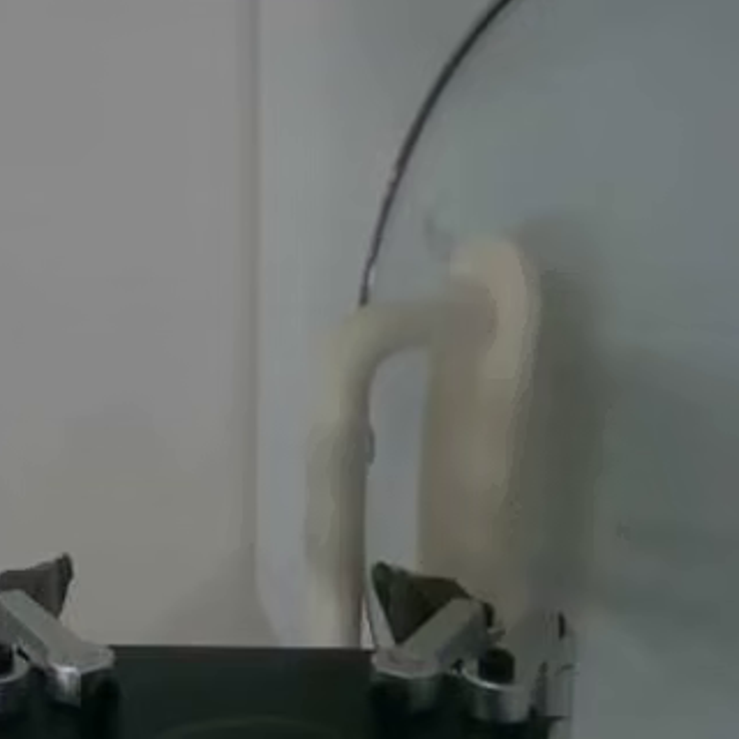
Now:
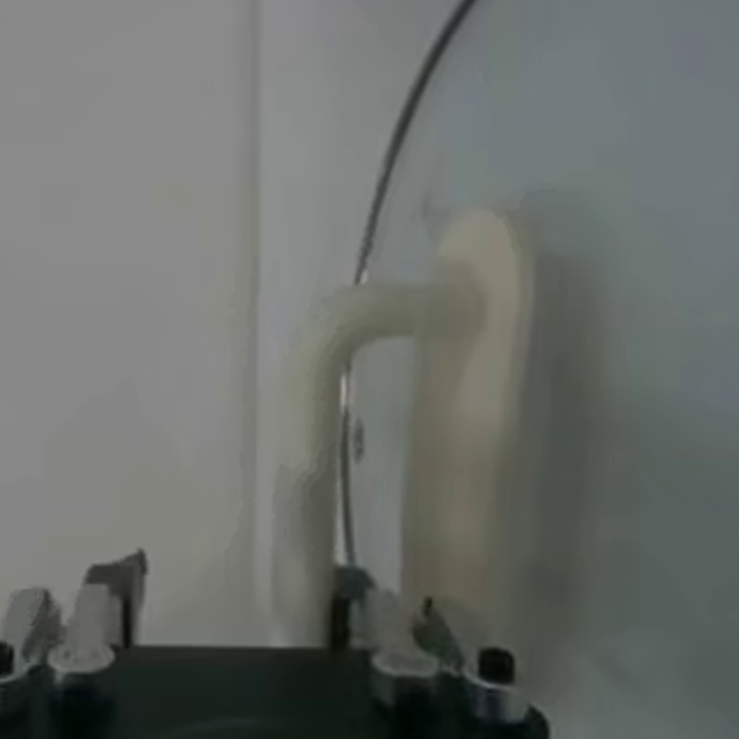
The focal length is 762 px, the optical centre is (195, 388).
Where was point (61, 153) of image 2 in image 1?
[68, 172]
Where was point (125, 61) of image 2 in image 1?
[130, 83]
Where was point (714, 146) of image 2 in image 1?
[695, 185]
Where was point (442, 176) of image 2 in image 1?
[445, 201]
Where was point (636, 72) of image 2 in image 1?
[625, 117]
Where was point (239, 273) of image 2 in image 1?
[240, 286]
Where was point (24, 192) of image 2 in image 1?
[32, 210]
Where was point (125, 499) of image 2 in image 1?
[132, 506]
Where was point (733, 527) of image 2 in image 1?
[716, 516]
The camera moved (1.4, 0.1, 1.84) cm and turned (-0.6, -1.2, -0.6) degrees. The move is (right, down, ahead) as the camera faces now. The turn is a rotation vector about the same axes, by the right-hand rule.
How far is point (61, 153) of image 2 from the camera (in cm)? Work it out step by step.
In image 1: (68, 172)
Lens distortion: small
Corrected for the turn = (68, 172) rotated by (0.6, 1.2, 0.6) degrees = (86, 163)
Shift in x = 86 - 61 = 25 px
Pixels from centre = 86 - 195 = -109 px
Depth = (focal length * move right - pixels from centre * move ahead) / shift = (762 * 1.4 - (-109) * 1.84) / 25 = (1066.8 - (-200.56)) / 25 = 1267.36 / 25 = 50.7 cm
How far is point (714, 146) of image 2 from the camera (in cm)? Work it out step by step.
In image 1: (695, 185)
Lens distortion: small
Corrected for the turn = (695, 185) rotated by (0.6, 1.2, 0.6) degrees = (722, 179)
Shift in y = 179 - 146 = 33 px
Pixels from centre = 179 - 388 = -209 px
Depth = (focal length * move down - pixels from centre * move ahead) / shift = (762 * 0.1 - (-209) * 1.84) / 33 = (76.2 - (-384.56)) / 33 = 460.76 / 33 = 14.0 cm
